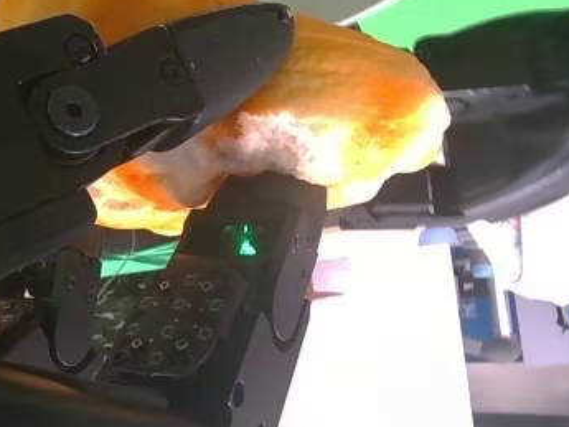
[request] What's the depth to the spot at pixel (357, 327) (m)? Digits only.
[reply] 2.208
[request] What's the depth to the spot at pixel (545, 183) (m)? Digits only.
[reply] 0.254
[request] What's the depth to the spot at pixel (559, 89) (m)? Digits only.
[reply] 0.236
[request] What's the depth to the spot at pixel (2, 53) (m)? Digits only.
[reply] 0.074
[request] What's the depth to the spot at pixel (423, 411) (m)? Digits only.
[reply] 2.099
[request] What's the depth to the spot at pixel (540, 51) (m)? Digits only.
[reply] 0.238
